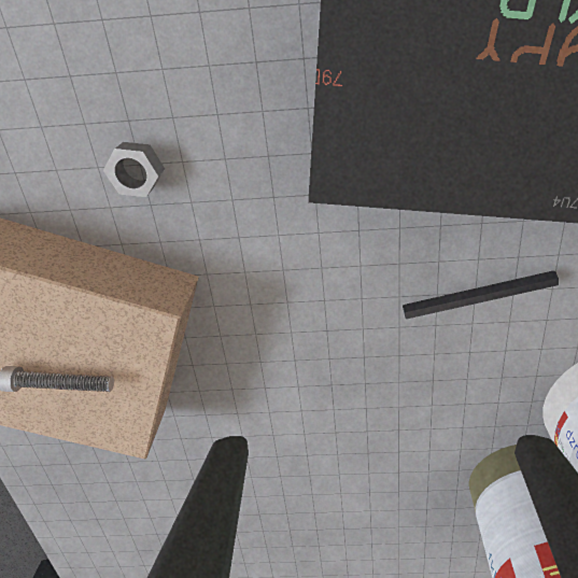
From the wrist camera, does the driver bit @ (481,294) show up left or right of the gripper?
That's right.

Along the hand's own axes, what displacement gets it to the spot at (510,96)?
Go 0.040 metres to the right, 0.048 metres up and 0.079 metres forward.

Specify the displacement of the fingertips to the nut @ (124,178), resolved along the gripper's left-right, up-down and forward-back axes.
It needs 0.081 metres to the left, 0.016 metres up and 0.107 metres forward.

